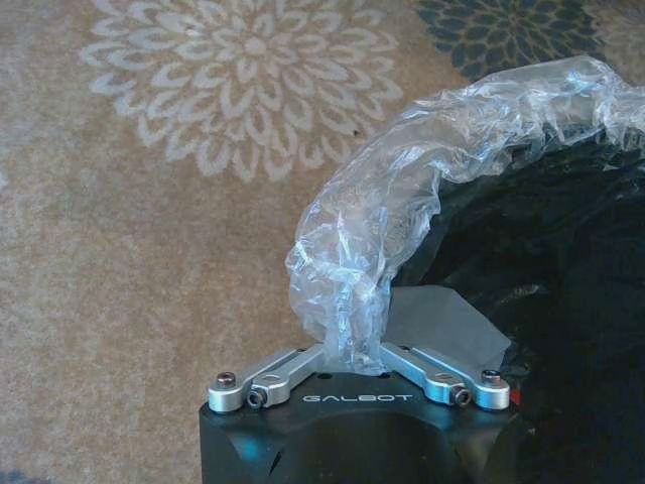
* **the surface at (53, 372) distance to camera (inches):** 16.0
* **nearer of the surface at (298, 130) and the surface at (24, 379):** surface at (24, 379)
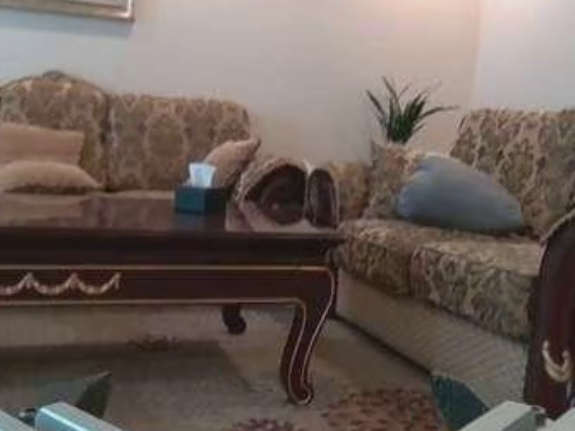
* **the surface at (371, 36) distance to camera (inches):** 166.3
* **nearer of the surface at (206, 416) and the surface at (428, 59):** surface at (206, 416)
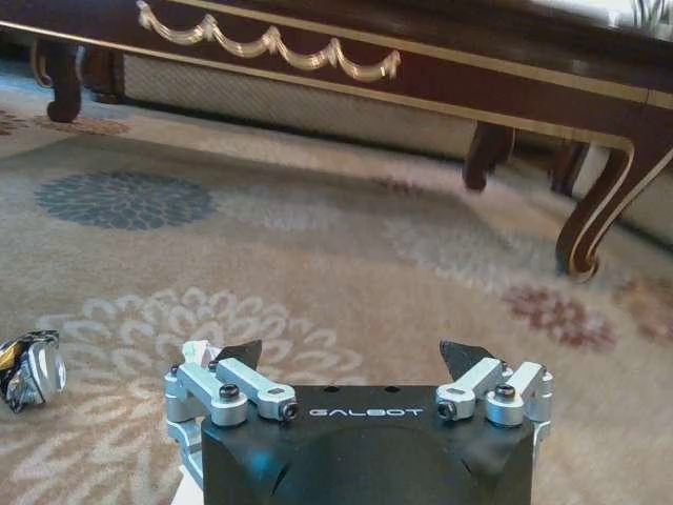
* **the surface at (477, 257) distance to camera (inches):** 38.7
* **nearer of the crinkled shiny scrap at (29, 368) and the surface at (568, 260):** crinkled shiny scrap at (29, 368)
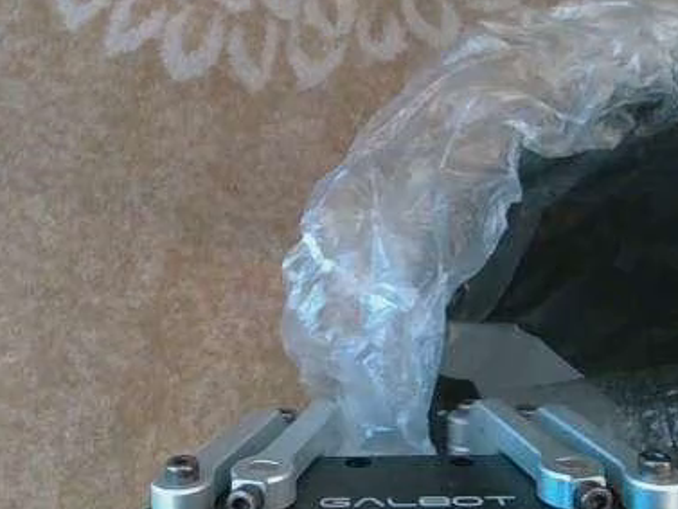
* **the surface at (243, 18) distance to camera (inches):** 19.4
